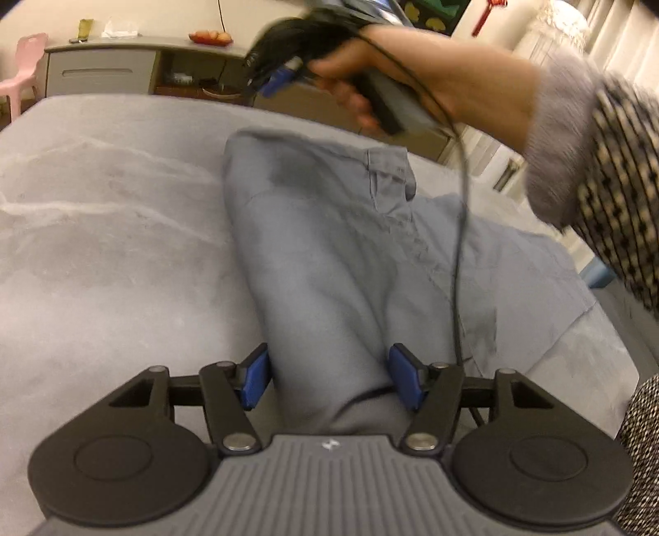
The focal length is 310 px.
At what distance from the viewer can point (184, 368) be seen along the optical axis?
131mm

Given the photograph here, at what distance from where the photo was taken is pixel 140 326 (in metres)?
0.13

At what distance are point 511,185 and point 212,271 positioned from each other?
2.32 m

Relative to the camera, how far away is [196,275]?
0.563 ft

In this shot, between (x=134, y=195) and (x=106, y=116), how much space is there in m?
0.21

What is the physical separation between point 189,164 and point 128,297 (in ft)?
0.52

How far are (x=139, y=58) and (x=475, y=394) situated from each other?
5.038 feet

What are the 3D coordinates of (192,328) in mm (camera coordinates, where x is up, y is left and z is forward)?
(-26, 73, 147)

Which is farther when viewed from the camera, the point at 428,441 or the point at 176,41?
the point at 176,41

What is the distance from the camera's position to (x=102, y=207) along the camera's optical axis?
6.84 inches

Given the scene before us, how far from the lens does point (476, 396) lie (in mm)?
86

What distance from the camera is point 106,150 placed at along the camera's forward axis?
0.22m

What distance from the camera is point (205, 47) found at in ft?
3.36

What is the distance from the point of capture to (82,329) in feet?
0.38

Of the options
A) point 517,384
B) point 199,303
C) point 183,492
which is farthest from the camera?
point 199,303

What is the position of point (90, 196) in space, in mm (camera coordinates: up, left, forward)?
(63, 186, 174)

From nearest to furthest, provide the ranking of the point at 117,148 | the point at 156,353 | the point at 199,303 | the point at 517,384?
the point at 517,384, the point at 156,353, the point at 199,303, the point at 117,148

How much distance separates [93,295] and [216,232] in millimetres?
98

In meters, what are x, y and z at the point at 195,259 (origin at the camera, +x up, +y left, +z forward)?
(0.012, 0.086, 0.179)

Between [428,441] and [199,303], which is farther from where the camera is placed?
[199,303]

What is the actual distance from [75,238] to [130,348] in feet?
0.31

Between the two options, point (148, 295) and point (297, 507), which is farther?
point (148, 295)

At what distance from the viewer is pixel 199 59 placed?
1.16 meters
